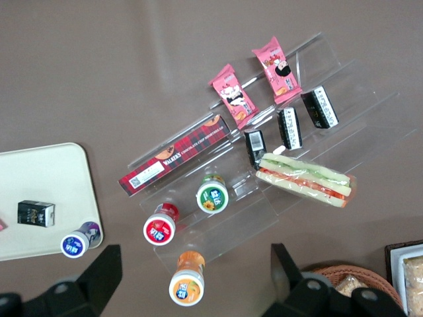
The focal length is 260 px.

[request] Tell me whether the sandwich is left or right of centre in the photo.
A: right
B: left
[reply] A
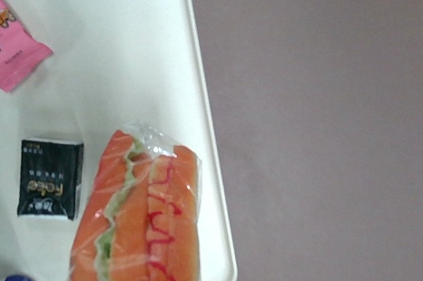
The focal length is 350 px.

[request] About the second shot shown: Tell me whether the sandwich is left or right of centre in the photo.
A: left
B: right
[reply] A
